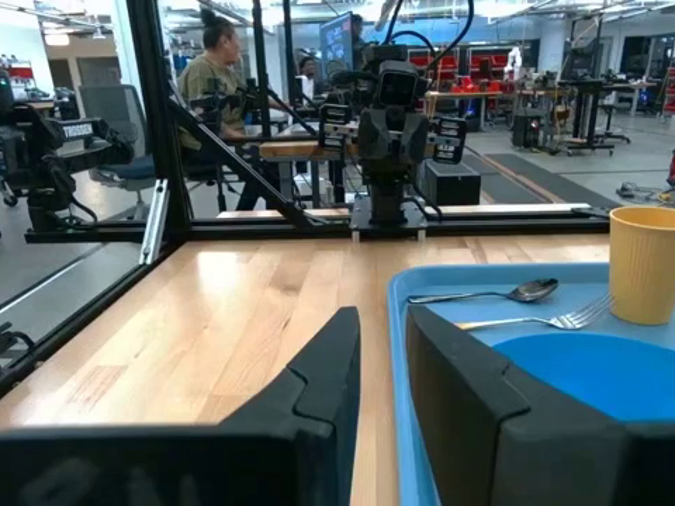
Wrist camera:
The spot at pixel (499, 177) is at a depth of 407.5 cm.
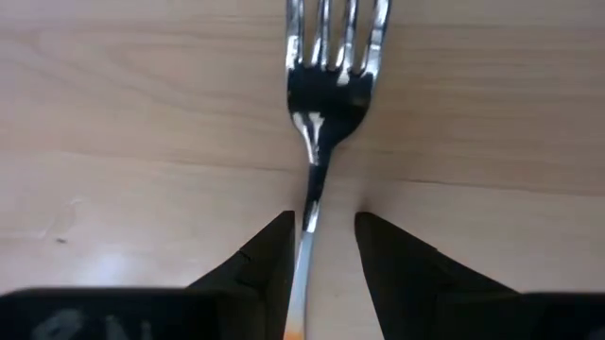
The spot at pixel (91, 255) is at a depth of 13.2 cm.
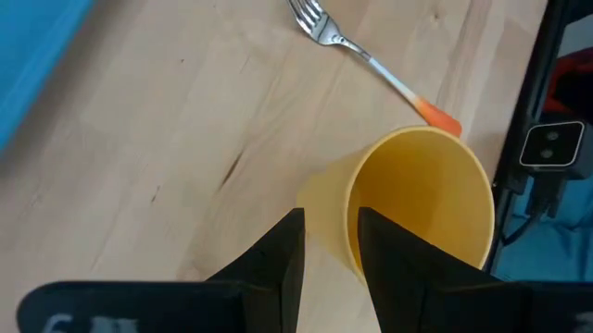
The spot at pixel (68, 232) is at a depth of 17.6 cm.
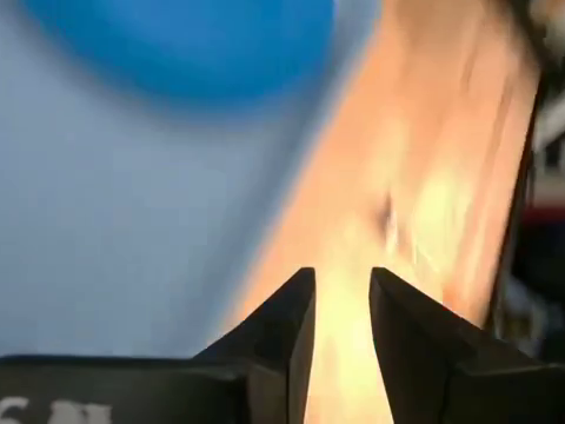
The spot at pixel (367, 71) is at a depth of 38.5 cm.
